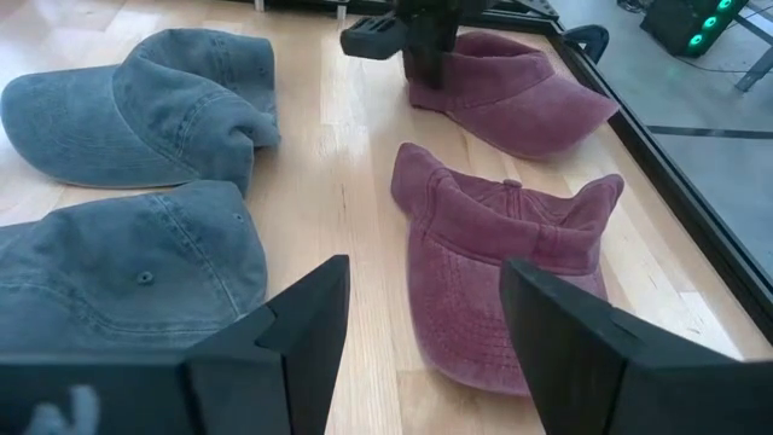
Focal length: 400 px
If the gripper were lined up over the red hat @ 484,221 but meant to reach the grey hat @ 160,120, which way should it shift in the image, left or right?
Left.
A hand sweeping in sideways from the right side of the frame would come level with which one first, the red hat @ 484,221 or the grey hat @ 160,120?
The red hat.
